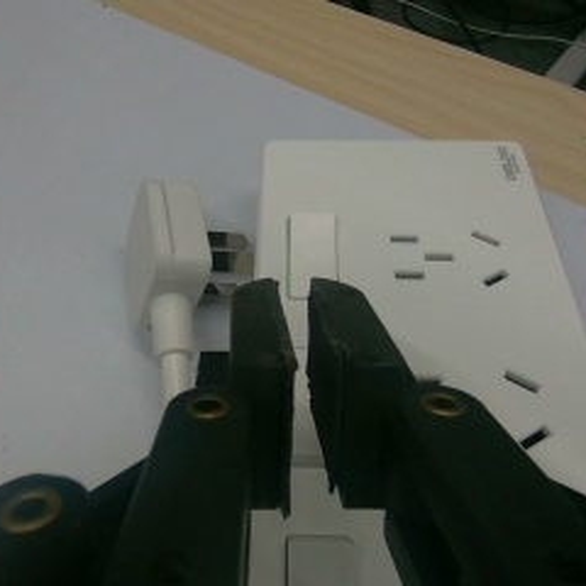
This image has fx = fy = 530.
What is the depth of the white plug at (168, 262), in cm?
15.2
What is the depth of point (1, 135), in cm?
22.1
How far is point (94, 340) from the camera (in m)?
0.166
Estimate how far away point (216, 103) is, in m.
0.226
